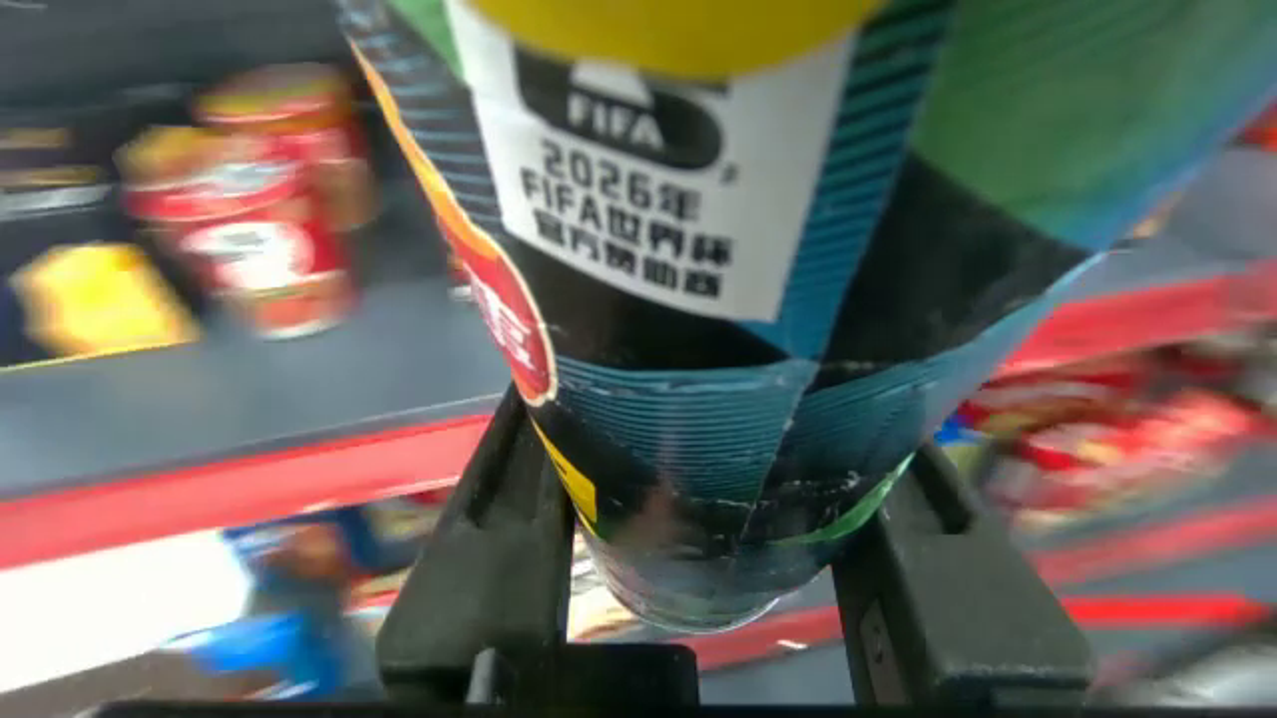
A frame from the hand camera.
Question: Ignore everything else; how wide is the can seen at [214, 186] (mm)?
Answer: 81 millimetres

Question: What's the range from the camera to the can seen at [214, 186] (mm)?
Answer: 349 millimetres

